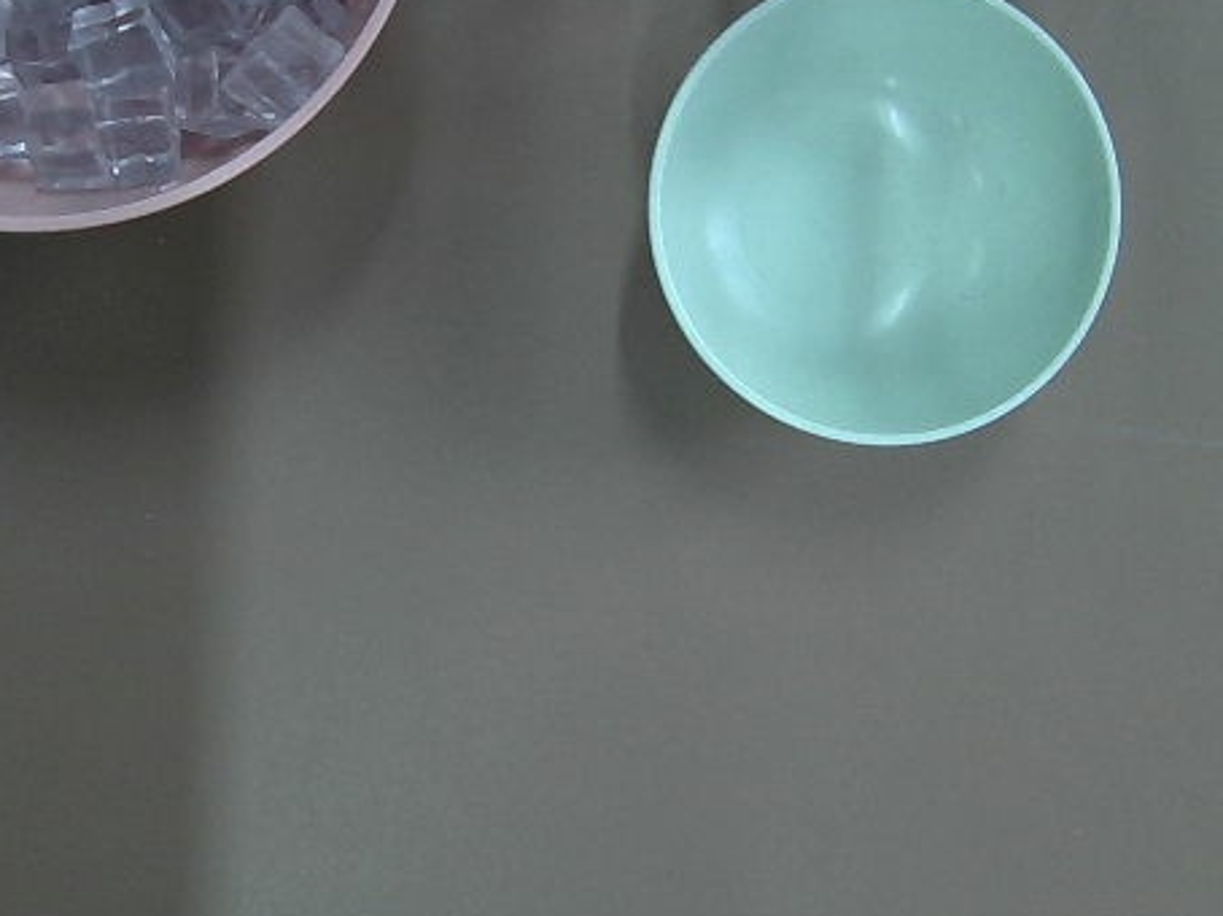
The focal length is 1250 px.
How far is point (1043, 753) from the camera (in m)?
0.411
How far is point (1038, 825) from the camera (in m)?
0.410
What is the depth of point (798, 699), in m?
0.407
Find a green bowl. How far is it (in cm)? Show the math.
Position in the image: (887, 206)
Edges: (647, 207), (1119, 207)
Apparent size = 1119 - 647 = 472 px
Real size ≈ 13.7 cm
Depth = focal length · real size / apparent size = 1250 · 13.7 / 472 = 36.3 cm
